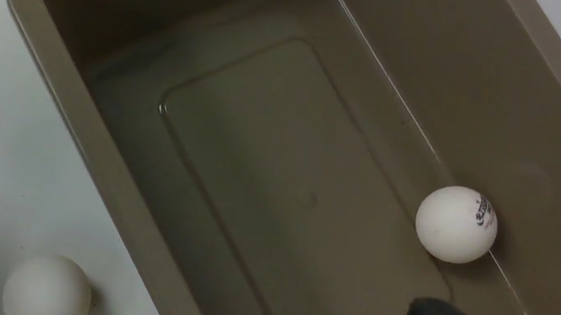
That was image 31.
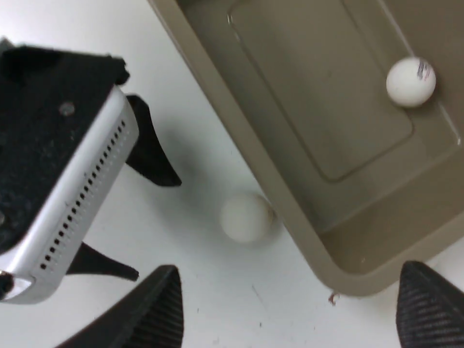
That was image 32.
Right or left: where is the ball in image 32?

Right

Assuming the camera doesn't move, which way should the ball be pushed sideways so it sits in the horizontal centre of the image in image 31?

Left

